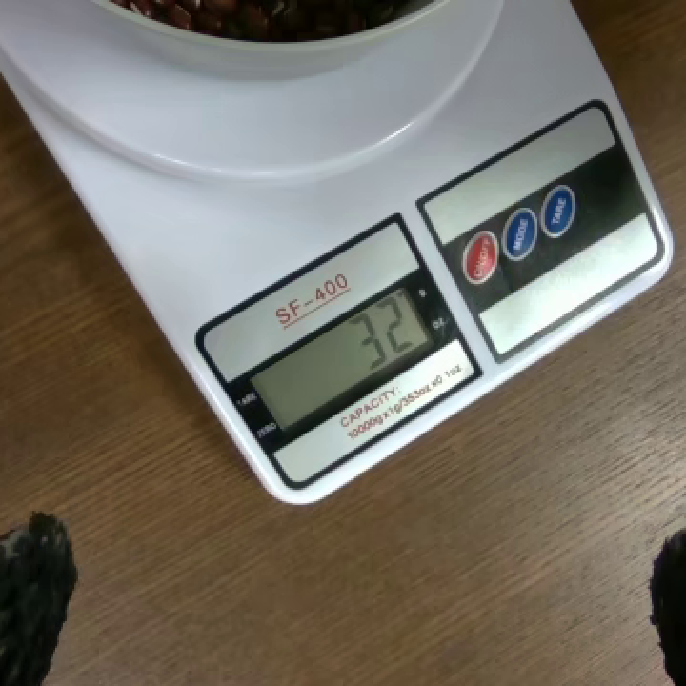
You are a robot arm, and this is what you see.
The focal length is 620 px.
forward gap from the jaw tips along the approach axis to the grey display - 4in
forward gap from the jaw tips along the approach axis to the scale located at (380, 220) - 4in
planar end effector move to the scale - right by 0in; up by 1in
